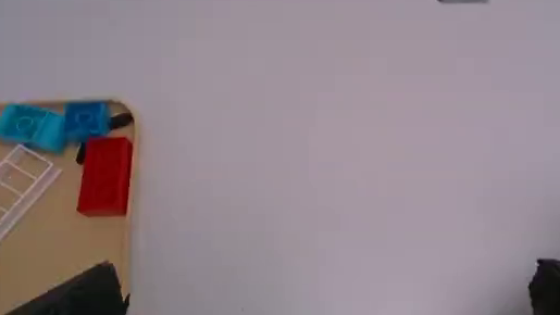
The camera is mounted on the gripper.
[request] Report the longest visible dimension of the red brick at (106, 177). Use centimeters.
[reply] Around 6.7 centimeters
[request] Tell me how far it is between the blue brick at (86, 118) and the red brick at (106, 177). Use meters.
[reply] Around 0.059 meters
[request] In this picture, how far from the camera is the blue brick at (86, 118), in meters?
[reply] Around 0.370 meters
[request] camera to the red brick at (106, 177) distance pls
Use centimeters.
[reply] Around 35.3 centimeters
